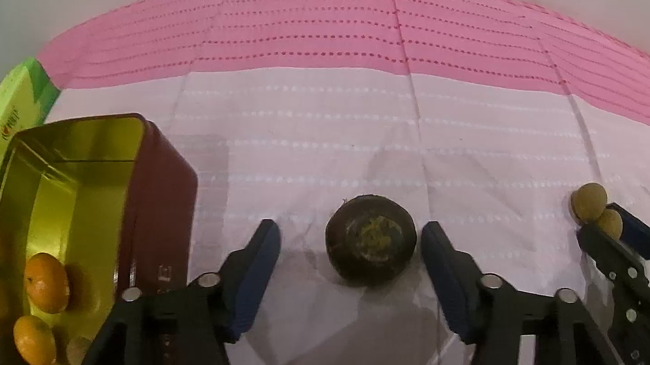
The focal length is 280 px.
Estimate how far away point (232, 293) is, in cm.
6.9
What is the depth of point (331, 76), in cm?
17.2
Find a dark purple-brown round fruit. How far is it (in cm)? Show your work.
Position in the image: (372, 233)
Edge pixels: (337, 272), (402, 208)
Size in the image = sqrt((402 - 337)^2 + (272 - 208)^2) = 91 px
Actual size: about 3.7 cm
Depth = focal length * actual size / size in the image = 280 * 3.7 / 91 = 11.4 cm
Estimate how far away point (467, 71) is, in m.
0.182
